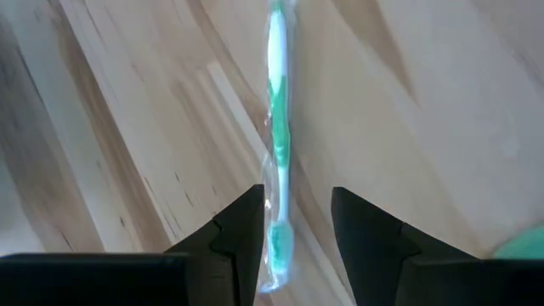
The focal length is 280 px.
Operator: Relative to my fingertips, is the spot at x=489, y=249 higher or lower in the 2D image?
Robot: lower
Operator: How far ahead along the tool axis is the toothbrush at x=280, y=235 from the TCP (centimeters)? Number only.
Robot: 5.4
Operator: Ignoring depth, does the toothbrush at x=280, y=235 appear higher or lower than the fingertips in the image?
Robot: lower
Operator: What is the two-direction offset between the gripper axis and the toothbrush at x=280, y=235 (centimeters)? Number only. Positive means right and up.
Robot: [-0.6, -5.4]
